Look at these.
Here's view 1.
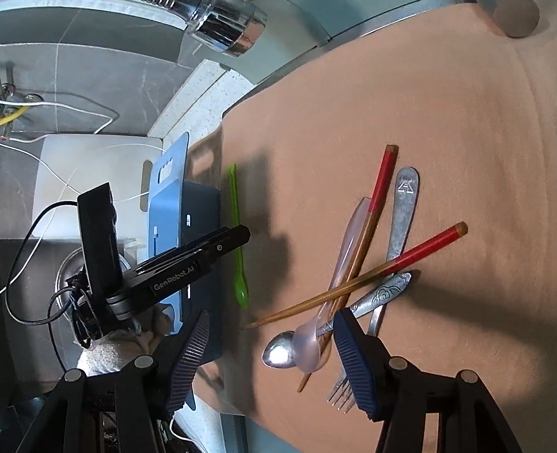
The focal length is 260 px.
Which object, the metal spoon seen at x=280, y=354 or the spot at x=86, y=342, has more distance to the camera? the metal spoon seen at x=280, y=354
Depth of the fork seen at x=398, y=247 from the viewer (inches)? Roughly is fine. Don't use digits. six inches
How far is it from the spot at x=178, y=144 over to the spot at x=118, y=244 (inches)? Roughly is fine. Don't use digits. twenty-five inches
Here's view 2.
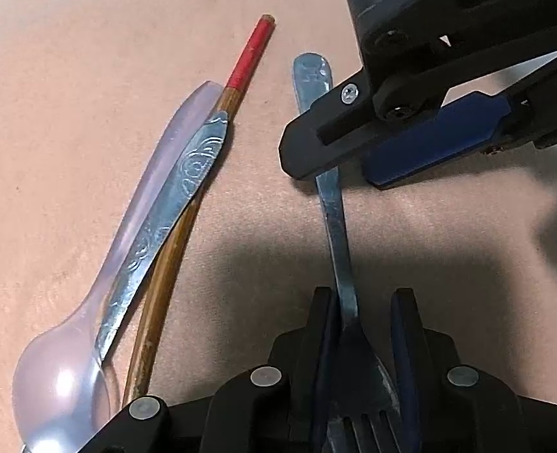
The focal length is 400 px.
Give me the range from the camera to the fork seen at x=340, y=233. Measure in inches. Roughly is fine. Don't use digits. five inches
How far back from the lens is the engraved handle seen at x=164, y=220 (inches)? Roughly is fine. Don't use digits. five inches
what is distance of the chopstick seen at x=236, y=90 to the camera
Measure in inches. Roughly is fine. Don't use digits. six inches
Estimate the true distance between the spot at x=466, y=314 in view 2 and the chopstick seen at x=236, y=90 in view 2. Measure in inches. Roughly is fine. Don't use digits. four inches
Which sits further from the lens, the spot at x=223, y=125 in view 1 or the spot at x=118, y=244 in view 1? the spot at x=118, y=244 in view 1
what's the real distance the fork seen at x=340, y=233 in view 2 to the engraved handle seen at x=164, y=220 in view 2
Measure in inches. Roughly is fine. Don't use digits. two inches
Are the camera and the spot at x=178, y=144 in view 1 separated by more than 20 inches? nope
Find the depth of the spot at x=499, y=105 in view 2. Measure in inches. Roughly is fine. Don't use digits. four inches
